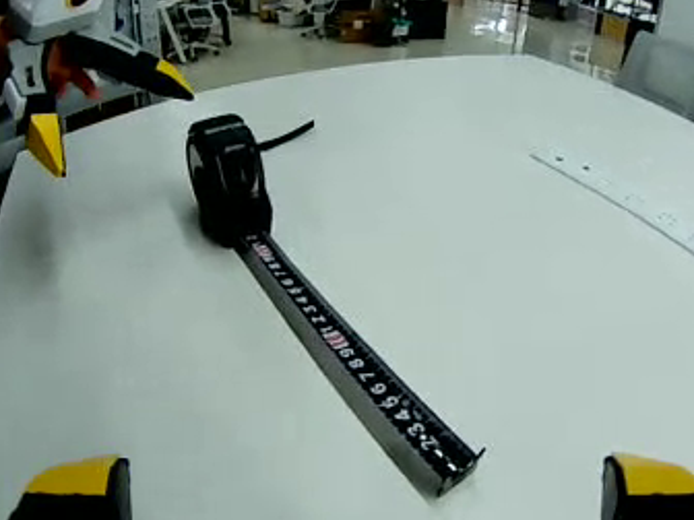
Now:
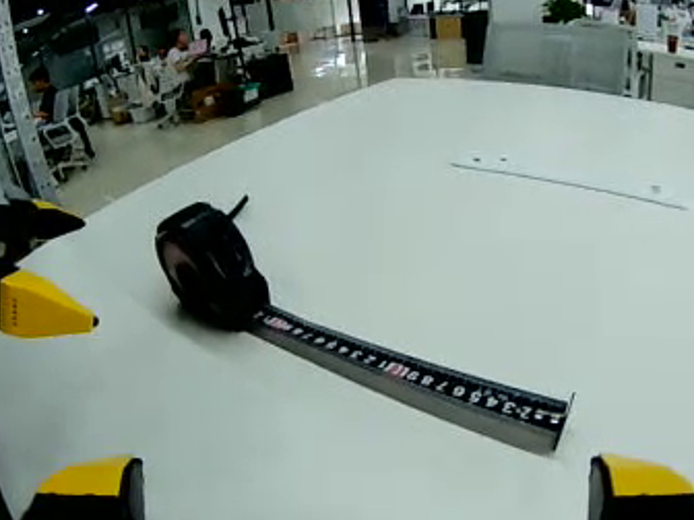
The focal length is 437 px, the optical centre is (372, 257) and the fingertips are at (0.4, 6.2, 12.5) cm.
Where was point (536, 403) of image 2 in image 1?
[445, 438]
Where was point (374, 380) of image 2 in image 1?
[312, 342]
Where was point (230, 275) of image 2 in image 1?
[232, 190]
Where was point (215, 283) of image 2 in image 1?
[216, 194]
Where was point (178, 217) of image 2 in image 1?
[207, 123]
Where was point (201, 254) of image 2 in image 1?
[212, 163]
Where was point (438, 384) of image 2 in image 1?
[364, 373]
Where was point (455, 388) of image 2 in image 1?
[377, 384]
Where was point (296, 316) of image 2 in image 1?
[282, 251]
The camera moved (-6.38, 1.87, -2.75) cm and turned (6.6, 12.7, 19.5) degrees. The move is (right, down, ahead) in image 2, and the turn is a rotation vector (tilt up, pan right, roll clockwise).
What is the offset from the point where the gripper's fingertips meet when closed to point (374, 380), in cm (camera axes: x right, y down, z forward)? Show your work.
Match in image 1: (312, 342)
Lens distortion: small
Corrected for the turn = (312, 342) rotated by (-6.6, -12.7, -19.5) degrees = (251, 435)
Shift in x = 251 - 374 = -123 px
Pixels from centre = 251 - 372 = -121 px
Depth = (focal length · move right - pixels from centre · move ahead) / shift = (437 · (-6.38) - (-121) · (-2.75)) / (-123) = (-2788.06 - 332.75) / (-123) = -3120.81 / (-123) = 25.4 cm
Right of the camera ≈ 0.2 cm
Down from the camera ≈ 7.4 cm
From the fingertips = (right, down, depth) - fingertips = (0.2, 7.4, 25.4) - (0.4, 6.2, 12.5) = (-0.2, 1.2, 12.9) cm
Between the fingers? no
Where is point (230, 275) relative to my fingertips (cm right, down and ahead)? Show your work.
Match in image 1: (232, 190)
Lens distortion: small
Corrected for the turn = (232, 190) rotated by (-6.6, -12.7, -19.5) degrees = (110, 309)
Shift in x = 110 - 230 = -120 px
Pixels from centre = 110 - 372 = -262 px
Depth = (focal length · move right - pixels from centre · move ahead) / shift = (437 · (-6.38) - (-262) · (-2.75)) / (-120) = (-2788.06 - 720.5) / (-120) = -3508.56 / (-120) = 29.2 cm
Right of the camera ≈ -9.8 cm
Down from the camera ≈ 1.3 cm
From the fingertips = (right, down, depth) - fingertips = (-9.8, 1.3, 29.2) - (0.4, 6.2, 12.5) = (-10.2, -4.9, 16.7) cm
Between the fingers? no
